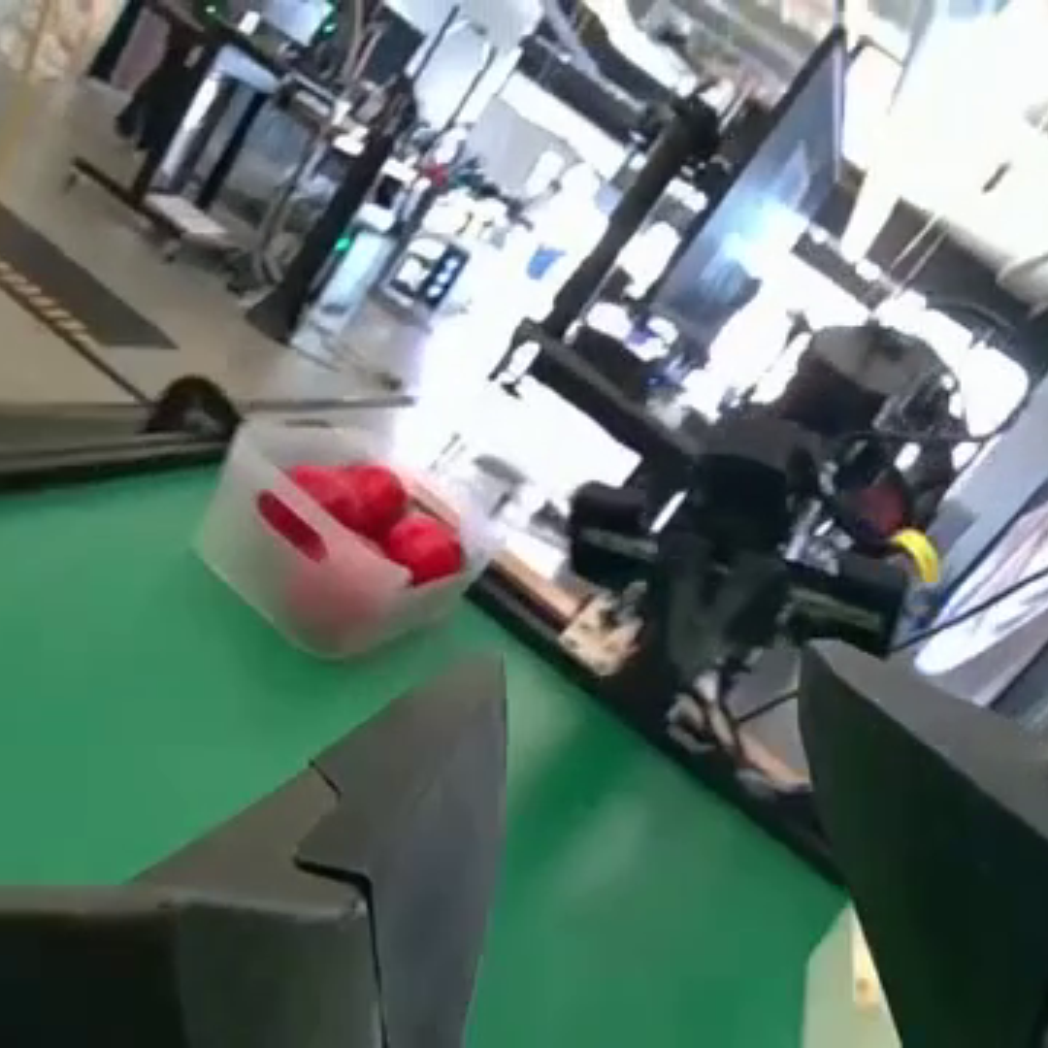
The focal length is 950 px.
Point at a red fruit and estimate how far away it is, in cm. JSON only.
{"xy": [420, 540], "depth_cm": 65.2}
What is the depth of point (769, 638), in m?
0.505
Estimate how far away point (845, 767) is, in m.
0.091
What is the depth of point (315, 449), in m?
0.649
